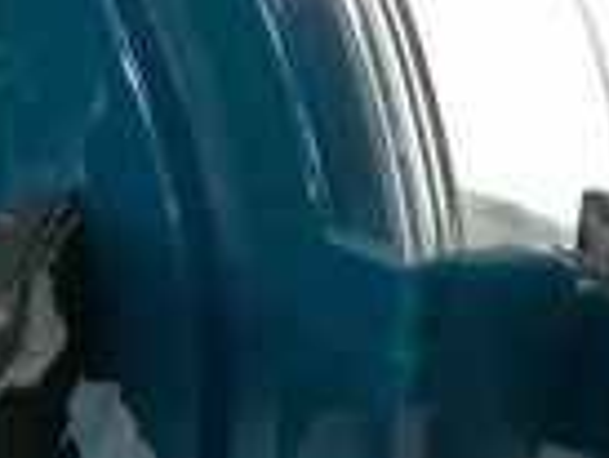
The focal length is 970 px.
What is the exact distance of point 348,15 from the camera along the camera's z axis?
0.243ft

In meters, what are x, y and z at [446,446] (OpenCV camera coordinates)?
(0.010, 0.015, 0.070)

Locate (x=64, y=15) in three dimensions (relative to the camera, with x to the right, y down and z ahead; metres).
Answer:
(-0.023, -0.021, 0.092)

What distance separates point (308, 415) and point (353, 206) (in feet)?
0.055

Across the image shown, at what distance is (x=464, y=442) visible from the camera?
71 millimetres

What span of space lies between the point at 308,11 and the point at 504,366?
0.098ft

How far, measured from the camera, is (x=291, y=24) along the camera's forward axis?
0.071 m

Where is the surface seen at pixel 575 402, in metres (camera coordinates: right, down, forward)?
(0.023, 0.015, 0.085)

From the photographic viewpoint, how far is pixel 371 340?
6.8cm

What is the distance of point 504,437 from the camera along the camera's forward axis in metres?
0.072

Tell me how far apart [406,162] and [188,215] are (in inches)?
0.77

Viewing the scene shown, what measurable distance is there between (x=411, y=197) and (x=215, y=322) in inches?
0.80

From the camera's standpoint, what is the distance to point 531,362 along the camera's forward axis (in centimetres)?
7.3

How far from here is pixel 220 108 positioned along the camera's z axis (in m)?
0.078

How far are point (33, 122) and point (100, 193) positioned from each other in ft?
0.051

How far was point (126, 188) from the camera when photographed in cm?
8.9

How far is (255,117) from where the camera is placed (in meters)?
0.075
